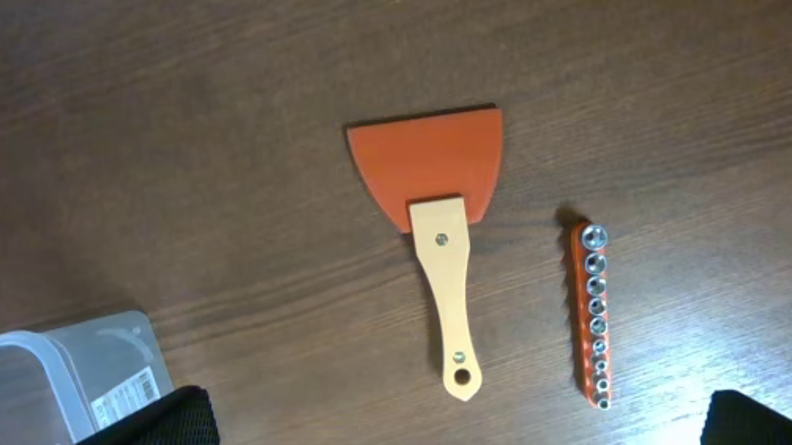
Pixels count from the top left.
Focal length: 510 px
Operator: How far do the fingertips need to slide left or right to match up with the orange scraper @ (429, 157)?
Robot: Left by 1.7 cm
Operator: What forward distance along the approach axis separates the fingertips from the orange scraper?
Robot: Roughly 24.1 cm
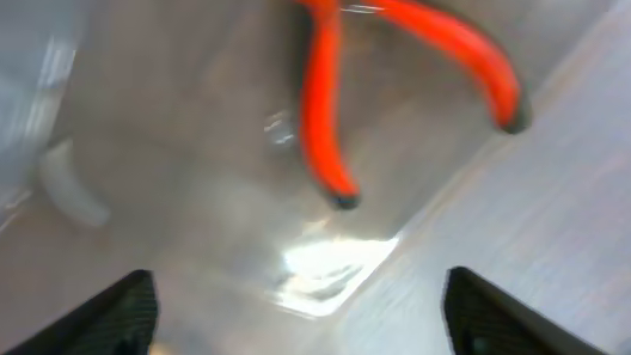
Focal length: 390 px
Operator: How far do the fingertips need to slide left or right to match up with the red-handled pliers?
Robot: Right by 5.2 cm
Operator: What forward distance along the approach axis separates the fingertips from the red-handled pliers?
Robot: Roughly 7.1 cm
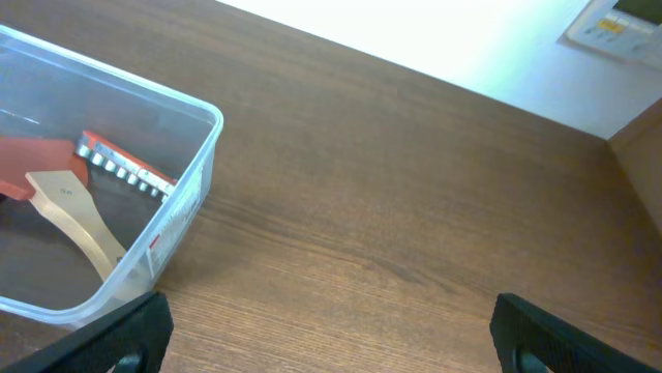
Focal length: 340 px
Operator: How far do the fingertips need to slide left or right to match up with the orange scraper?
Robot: Left by 24.5 cm
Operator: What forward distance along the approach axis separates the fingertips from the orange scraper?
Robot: Roughly 19.0 cm
